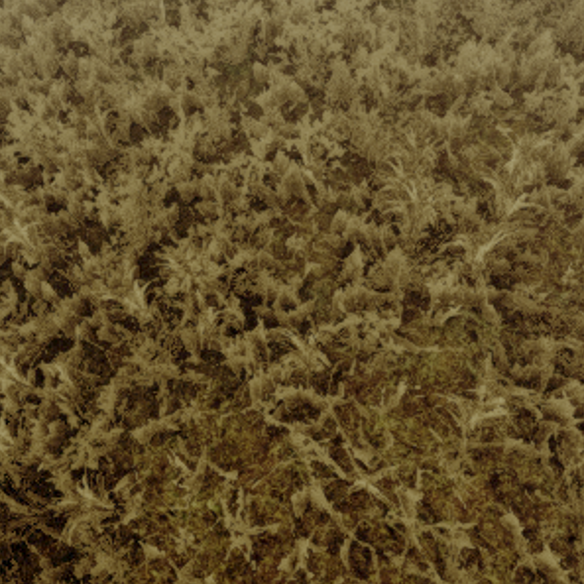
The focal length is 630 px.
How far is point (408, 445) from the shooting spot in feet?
14.3

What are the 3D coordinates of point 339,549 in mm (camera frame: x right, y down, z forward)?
(237, 1504, 4185)

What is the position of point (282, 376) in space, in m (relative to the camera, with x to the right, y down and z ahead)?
(-0.09, 0.52, 4.27)

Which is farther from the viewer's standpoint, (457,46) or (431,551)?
(457,46)

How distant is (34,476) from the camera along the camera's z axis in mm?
4343

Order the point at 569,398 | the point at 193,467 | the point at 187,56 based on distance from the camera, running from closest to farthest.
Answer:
the point at 569,398 → the point at 193,467 → the point at 187,56

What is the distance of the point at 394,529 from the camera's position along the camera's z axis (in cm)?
421

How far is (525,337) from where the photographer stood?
179 inches

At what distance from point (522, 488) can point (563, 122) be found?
2525 mm

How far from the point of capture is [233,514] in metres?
4.28

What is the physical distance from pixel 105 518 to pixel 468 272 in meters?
2.88

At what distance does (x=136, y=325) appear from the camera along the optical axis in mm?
4742

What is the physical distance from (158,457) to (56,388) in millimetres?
895

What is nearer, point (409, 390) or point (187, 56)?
point (409, 390)

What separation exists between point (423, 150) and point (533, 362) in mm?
1515

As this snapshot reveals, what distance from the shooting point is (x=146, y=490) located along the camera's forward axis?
435 cm

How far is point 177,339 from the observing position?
180 inches

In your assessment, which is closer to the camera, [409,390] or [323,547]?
[323,547]

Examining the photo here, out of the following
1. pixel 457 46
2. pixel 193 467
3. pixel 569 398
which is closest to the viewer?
pixel 569 398

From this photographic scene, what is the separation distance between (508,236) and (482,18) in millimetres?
2141

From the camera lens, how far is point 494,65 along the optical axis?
5044 millimetres

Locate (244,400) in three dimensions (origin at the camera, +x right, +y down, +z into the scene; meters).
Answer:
(-0.36, 0.71, 4.51)

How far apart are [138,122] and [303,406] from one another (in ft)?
9.04
